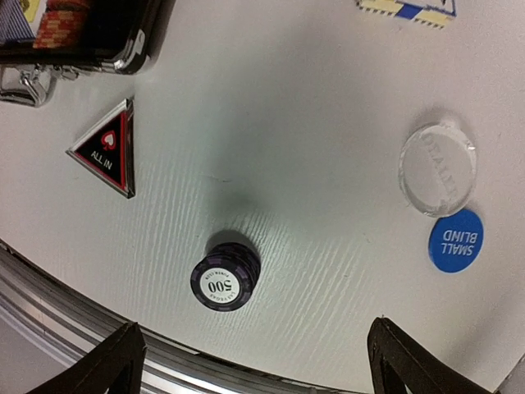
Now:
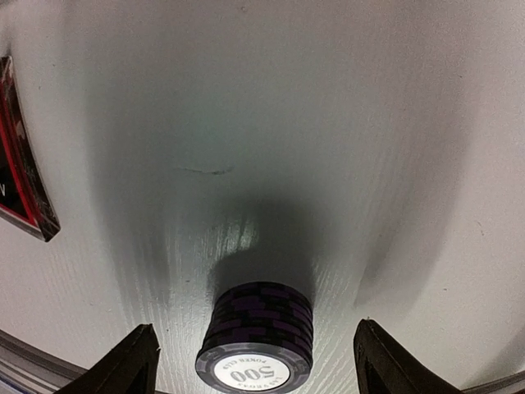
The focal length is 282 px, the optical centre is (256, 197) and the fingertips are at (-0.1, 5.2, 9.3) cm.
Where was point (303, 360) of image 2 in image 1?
[247, 278]
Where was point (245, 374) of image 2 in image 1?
[216, 286]
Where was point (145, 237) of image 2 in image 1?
[182, 207]
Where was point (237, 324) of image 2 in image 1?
[218, 253]
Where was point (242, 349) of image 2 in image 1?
[218, 263]
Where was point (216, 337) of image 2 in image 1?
[207, 258]
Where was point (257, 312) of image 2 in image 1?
[229, 251]
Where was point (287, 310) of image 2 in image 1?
[244, 255]
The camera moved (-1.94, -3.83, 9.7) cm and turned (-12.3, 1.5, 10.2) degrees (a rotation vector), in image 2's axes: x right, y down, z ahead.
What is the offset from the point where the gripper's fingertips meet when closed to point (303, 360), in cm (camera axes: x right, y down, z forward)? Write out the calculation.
Same point in image 1: (247, 278)
Lens distortion: too large to triangulate
Estimated depth ≈ 8.0 cm
Right of the camera ≈ 1.5 cm
Down from the camera ≈ 5.3 cm
Offset = (right, down, depth) - fingertips = (1.5, 5.3, 8.0) - (-0.1, 5.2, 9.3) = (1.6, 0.1, -1.3) cm
Would the fingertips close on that exact spot? yes
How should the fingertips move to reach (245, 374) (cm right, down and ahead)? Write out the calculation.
Same point in image 1: (216, 286)
Lens distortion: too large to triangulate
Estimated depth ≈ 8.4 cm
Right of the camera ≈ -0.4 cm
Down from the camera ≈ 6.1 cm
Offset = (right, down, depth) - fingertips = (-0.4, 6.1, 8.4) - (-0.1, 5.2, 9.3) = (-0.3, 0.9, -0.9) cm
Would the fingertips close on that exact spot? yes
